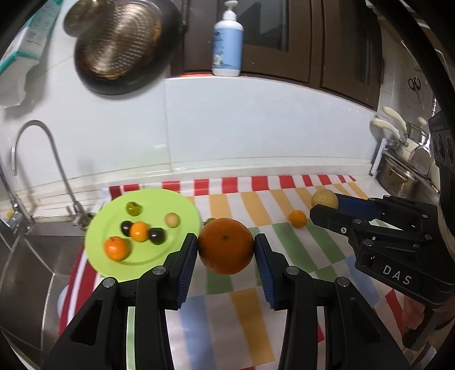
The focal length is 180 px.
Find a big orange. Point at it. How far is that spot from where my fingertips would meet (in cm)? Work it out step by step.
Where the fingertips would meet: pixel (225, 238), depth ~ 13.1 cm
Big orange: pixel (225, 246), depth ~ 10.4 cm
Forward = object depth - fingertip depth = 10.4 - 13.1 = -2.7 cm
Right of the fingertips ~ 0.0 cm
Down from the fingertips ~ -0.2 cm
Straight-line distance = sqrt(forward**2 + right**2 + down**2) = sqrt((-2.7)**2 + 0.0**2 + (-0.2)**2) = 2.7 cm
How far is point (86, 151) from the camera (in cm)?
30.4
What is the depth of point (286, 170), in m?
0.435
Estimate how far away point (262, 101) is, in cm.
33.5
